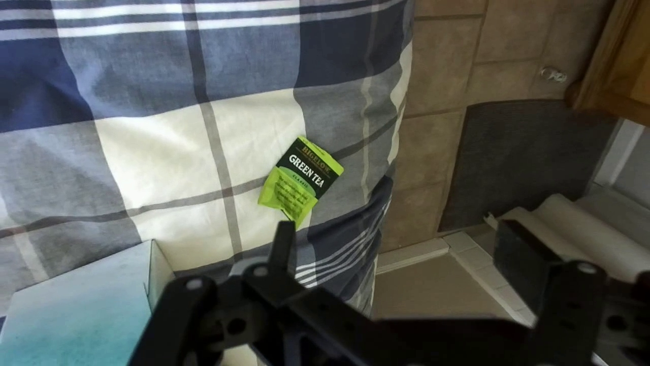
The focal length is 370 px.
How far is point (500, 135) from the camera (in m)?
1.469
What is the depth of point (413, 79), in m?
1.184
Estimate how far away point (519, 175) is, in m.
1.635
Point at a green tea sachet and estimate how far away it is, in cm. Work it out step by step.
Position in the image: (305, 172)
Edge pixels: (276, 208), (323, 150)
Size in the image = √((323 - 276)² + (208 - 150)²) = 75 px
Actual size ≈ 7.0 cm
Distance from the camera = focal length · actual size / size in the image = 370 · 7.0 / 75 = 34.5 cm
